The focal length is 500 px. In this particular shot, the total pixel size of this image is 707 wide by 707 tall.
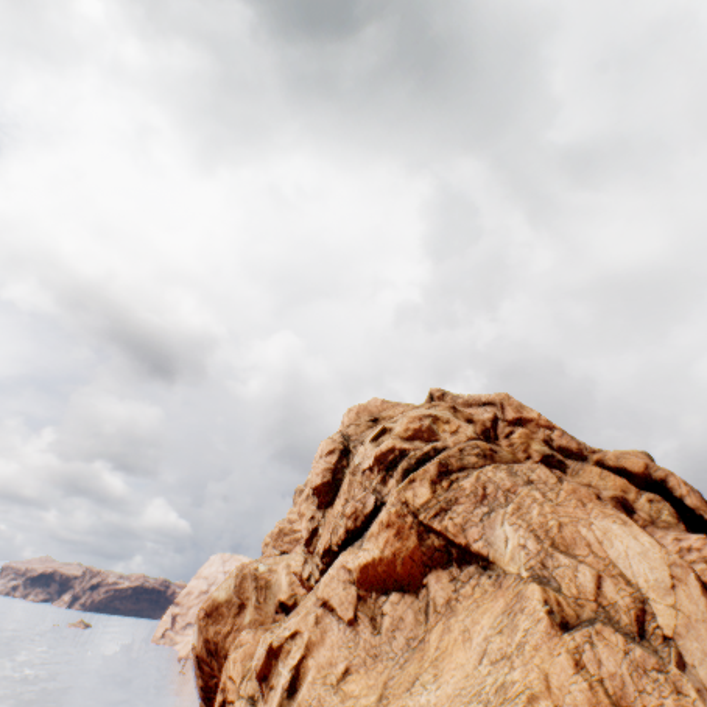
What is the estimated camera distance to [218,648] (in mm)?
38891

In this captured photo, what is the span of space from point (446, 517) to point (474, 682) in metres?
7.08

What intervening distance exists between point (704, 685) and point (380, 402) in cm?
2152

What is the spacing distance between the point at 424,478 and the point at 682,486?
18.1 meters

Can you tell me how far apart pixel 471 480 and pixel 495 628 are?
24.0ft

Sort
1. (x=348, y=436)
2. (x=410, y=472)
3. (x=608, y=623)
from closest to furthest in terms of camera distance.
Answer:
(x=608, y=623), (x=410, y=472), (x=348, y=436)

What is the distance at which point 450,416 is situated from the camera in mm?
32884

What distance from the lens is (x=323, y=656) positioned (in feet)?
74.5

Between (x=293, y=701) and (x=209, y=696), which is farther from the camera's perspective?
(x=209, y=696)

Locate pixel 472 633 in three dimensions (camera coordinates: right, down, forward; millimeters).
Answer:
(4800, 11509, 21583)

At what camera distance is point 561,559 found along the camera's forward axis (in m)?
23.6

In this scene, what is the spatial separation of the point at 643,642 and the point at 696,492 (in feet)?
51.7

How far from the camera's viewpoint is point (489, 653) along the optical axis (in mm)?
20577

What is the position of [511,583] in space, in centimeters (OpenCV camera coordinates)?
(691, 1026, 2320)

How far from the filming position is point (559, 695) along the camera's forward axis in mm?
18764

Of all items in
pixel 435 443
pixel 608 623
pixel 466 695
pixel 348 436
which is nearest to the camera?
pixel 466 695

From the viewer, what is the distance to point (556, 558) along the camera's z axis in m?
23.7

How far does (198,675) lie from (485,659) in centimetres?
2948

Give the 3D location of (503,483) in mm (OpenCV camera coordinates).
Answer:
(7830, 7015, 27150)

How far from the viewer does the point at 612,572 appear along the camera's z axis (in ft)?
77.9

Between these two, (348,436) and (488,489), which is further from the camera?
(348,436)

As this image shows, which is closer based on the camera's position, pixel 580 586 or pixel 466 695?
pixel 466 695

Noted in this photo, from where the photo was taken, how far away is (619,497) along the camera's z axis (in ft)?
99.3
